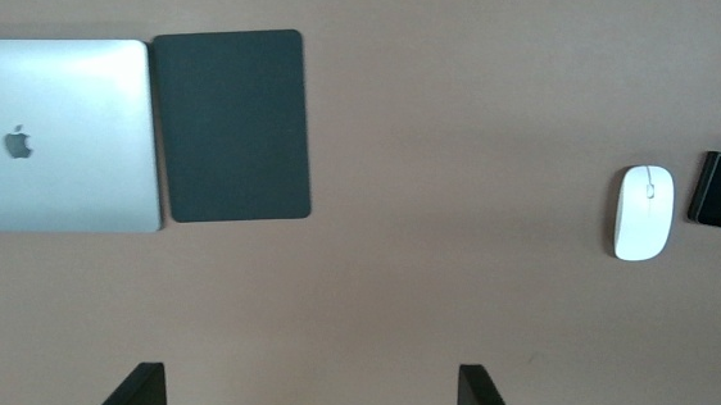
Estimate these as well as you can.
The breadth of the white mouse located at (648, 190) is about 0.061 m.
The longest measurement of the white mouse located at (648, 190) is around 0.109 m.
